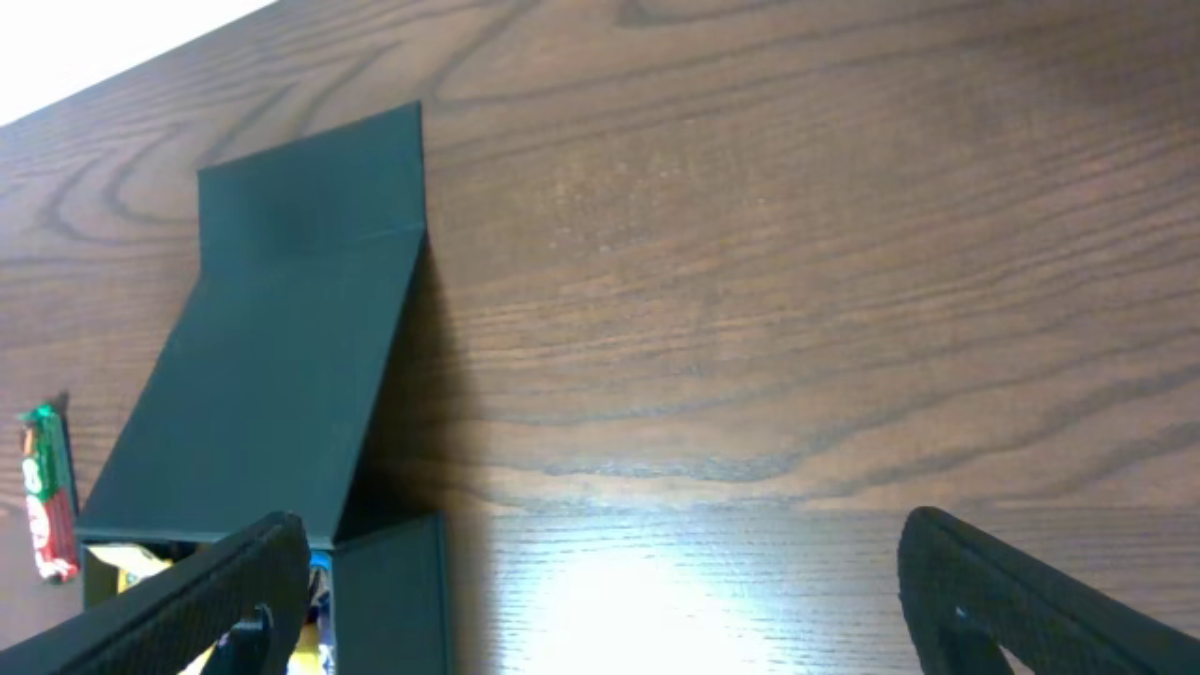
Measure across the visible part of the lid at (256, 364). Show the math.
Real size ≈ 25.4 cm
Opposite edges: (203, 539), (329, 132)
Size in pixels = √((329 - 203)² + (539 - 132)²) = 426 px
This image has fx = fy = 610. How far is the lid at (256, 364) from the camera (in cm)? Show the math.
Depth = focal length · real size / size in pixels = 610 · 25.4 / 426 = 36.4 cm
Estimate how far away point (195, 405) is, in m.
0.363
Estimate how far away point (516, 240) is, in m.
0.337
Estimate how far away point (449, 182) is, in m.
0.357
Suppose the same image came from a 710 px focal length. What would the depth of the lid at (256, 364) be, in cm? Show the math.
Depth = focal length · real size / size in pixels = 710 · 25.4 / 426 = 42.3 cm
